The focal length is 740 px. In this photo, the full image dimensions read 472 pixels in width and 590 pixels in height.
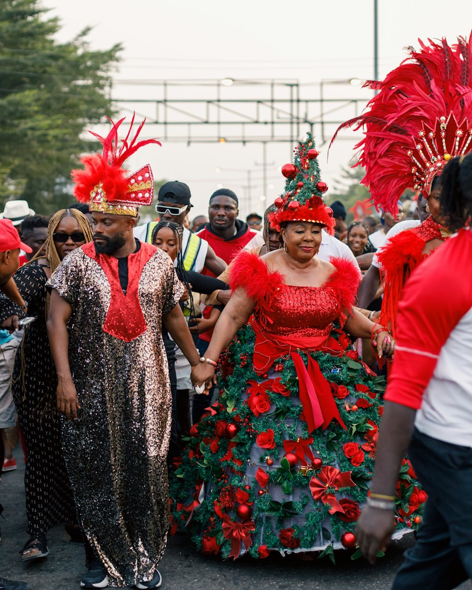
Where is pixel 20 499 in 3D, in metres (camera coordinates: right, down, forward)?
(-1.66, 1.57, 5.71)

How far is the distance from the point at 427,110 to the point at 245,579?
299 cm

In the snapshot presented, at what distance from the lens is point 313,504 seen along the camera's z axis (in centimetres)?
409

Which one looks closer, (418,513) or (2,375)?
(418,513)

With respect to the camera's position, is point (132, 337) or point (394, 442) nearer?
point (394, 442)

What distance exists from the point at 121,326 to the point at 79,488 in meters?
0.93

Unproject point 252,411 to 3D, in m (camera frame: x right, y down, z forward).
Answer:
(0.09, 0.68, 4.34)

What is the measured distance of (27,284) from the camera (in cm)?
448

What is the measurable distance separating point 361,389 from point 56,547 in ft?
7.12

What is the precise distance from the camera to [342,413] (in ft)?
14.1

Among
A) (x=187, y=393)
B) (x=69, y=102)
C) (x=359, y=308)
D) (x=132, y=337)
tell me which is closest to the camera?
(x=132, y=337)

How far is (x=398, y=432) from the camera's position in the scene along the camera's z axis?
2.29m

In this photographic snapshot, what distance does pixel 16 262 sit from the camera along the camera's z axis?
4.26 m

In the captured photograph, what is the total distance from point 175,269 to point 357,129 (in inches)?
60.8

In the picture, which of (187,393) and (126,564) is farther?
(187,393)

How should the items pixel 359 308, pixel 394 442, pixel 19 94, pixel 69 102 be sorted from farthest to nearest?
pixel 69 102
pixel 19 94
pixel 359 308
pixel 394 442

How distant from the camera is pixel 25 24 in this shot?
2913 centimetres

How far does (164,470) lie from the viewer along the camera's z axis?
4235 millimetres

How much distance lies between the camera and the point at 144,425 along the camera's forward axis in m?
4.09

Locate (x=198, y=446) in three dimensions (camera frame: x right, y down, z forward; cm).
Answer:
(-24, 96, 470)

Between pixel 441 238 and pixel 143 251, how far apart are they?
1.81m

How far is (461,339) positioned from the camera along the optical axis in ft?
7.59

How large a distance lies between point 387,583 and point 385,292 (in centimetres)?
174
